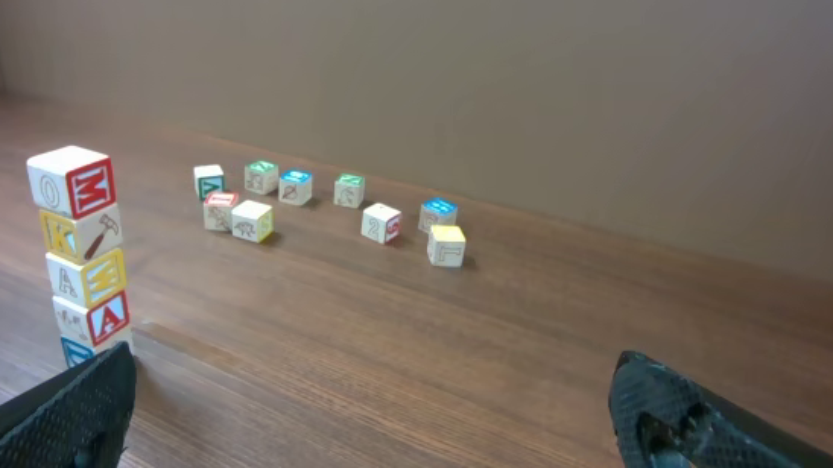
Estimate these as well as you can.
Prompt: Is the pale wooden cube at (251, 215) still farther away than 800 mm along the line the tool tip is pointing?
Response: No

Prompt: Relative to the hand, does the pale wooden cube at (251, 215) fall on the left or right?
Response: Left

